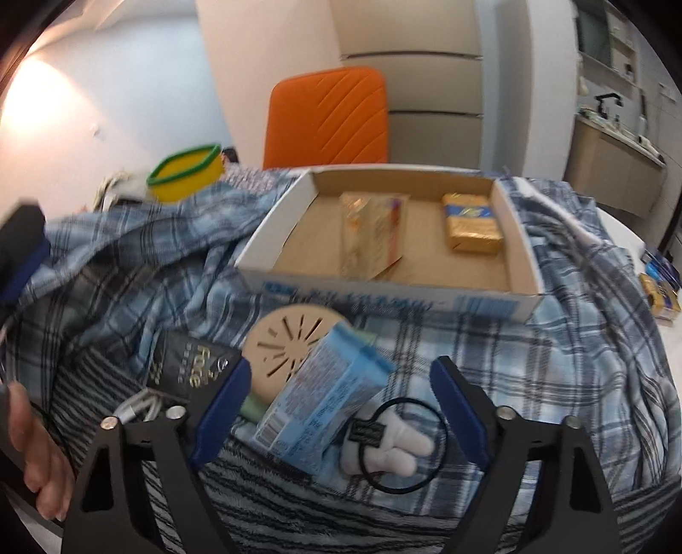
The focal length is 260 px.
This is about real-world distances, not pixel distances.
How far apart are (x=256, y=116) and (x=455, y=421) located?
1.819m

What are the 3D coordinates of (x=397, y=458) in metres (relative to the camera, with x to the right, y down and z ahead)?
(0.028, 0.086, 0.109)

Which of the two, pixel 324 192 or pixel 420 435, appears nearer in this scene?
pixel 420 435

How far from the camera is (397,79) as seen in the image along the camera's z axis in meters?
0.708

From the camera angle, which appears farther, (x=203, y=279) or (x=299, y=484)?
(x=203, y=279)

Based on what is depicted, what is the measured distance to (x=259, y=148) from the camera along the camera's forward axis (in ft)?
5.062

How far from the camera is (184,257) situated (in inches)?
9.69

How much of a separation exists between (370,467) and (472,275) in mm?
178

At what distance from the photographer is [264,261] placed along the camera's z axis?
24.3 centimetres

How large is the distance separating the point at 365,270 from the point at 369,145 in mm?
453

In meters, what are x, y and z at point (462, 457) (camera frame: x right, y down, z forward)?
(0.072, 0.101, 0.119)

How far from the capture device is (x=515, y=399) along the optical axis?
0.135 metres

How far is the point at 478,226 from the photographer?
0.752 ft

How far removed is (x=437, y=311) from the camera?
0.584 feet

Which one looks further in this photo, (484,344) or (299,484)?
(484,344)

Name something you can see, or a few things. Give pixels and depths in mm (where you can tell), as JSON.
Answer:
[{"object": "beige round disc", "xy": [290, 341], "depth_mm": 173}, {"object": "striped grey cloth", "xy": [264, 503], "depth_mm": 95}, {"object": "white plush keyring", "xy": [392, 443]}, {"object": "shallow cardboard box", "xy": [524, 294]}, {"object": "light blue soft pack", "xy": [324, 396], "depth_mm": 112}, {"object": "blue plaid shirt", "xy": [588, 307]}]

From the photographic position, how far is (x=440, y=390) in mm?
95

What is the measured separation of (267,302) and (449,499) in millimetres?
199
